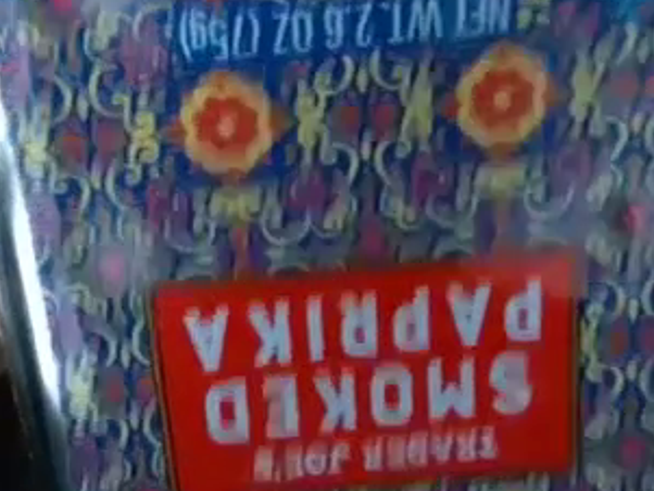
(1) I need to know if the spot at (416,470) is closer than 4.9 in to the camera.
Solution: Yes.
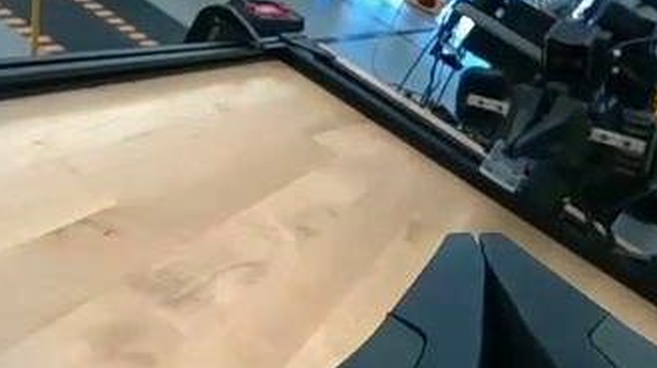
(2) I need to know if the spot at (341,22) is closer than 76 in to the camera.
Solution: No.
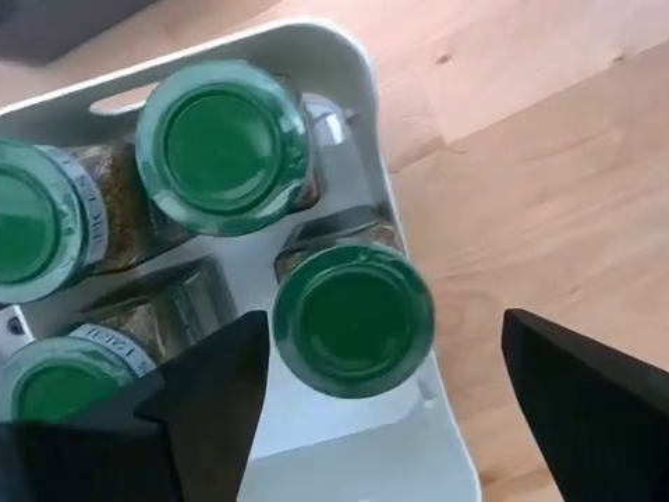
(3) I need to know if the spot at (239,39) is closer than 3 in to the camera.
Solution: No.
